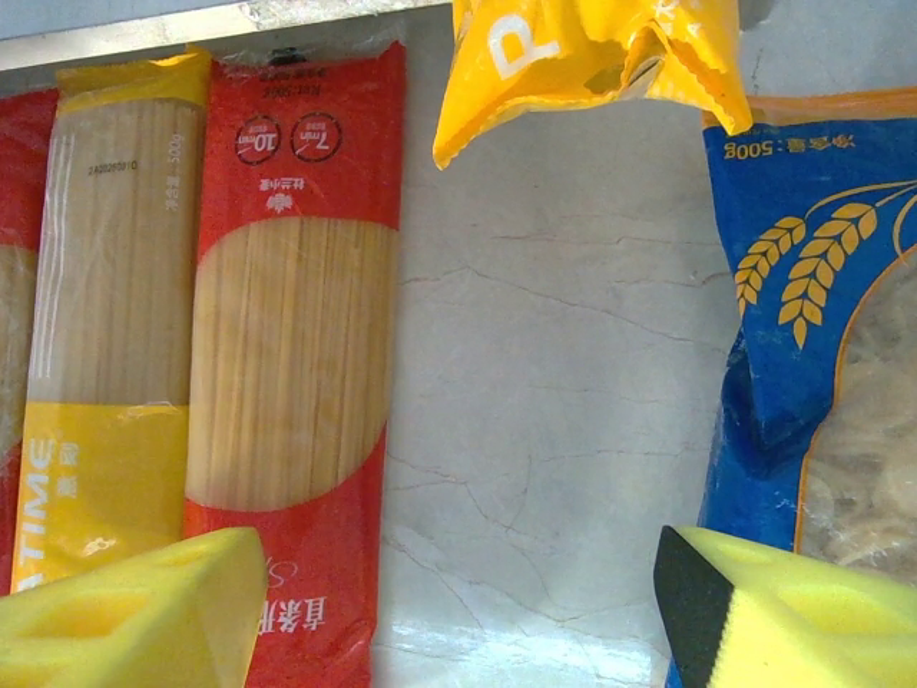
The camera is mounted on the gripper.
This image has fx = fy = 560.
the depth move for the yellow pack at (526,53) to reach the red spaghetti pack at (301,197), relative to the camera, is farther
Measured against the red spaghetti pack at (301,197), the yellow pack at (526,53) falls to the right in the image.
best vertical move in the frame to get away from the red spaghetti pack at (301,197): down
